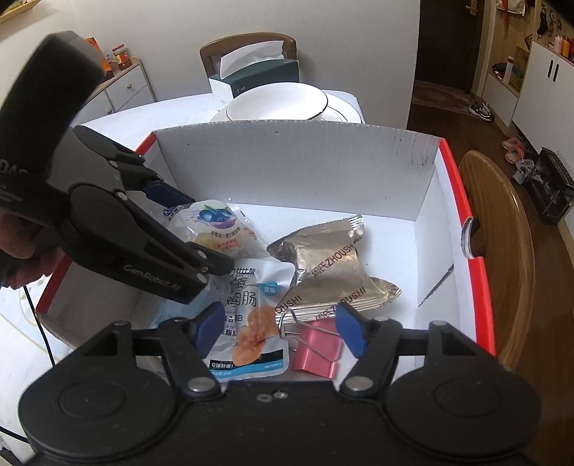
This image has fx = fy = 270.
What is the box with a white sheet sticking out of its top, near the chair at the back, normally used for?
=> It holds tissues and dispenses them one at a time.
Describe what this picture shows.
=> A hand holds a black gripper device over an open white box with red edges that has several packaged items inside.
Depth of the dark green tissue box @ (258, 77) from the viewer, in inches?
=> ~15.2 inches
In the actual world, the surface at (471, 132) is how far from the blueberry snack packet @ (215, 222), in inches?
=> ~88.8 inches
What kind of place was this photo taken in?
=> Inside a home, at a dining table
